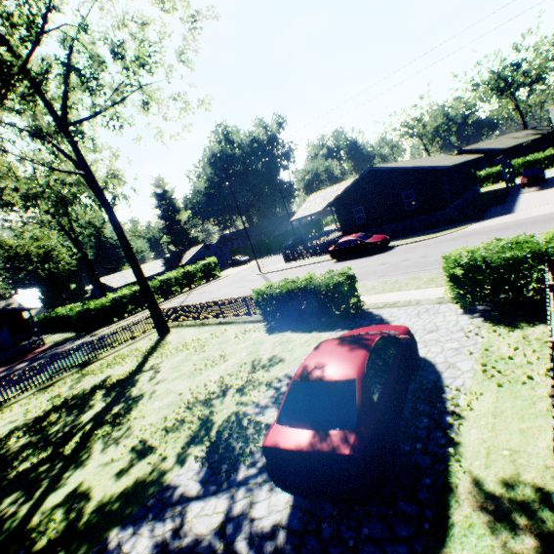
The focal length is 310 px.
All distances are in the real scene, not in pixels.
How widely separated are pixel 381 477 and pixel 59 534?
21.1 feet

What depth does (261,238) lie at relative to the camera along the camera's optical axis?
76.3m

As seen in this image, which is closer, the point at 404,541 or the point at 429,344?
the point at 404,541

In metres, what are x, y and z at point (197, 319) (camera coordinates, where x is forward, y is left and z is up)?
(21.20, 5.28, -2.79)

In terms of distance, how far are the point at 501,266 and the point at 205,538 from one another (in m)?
9.12

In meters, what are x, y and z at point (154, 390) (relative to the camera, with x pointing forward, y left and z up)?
(11.99, 4.56, -4.23)

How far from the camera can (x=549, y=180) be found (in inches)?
1151

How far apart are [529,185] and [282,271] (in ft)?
82.8

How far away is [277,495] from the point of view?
5.37 meters

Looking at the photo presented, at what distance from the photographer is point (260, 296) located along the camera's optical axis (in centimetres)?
1485

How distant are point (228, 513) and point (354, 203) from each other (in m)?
29.1

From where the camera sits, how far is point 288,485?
4784 mm

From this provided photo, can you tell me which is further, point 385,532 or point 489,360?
point 489,360

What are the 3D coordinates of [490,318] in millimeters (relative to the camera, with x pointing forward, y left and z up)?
(8376, -5871, -1126)

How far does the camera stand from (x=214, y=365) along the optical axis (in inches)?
482

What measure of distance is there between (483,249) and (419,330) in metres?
3.15

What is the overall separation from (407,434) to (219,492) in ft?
11.8

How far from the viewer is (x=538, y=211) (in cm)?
1837

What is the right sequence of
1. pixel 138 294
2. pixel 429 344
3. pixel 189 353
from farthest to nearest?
pixel 138 294 → pixel 189 353 → pixel 429 344

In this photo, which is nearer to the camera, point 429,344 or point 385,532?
point 385,532

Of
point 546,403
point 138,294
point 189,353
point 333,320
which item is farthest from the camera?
point 138,294

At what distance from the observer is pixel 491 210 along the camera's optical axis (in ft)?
80.8

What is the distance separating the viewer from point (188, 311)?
21677mm
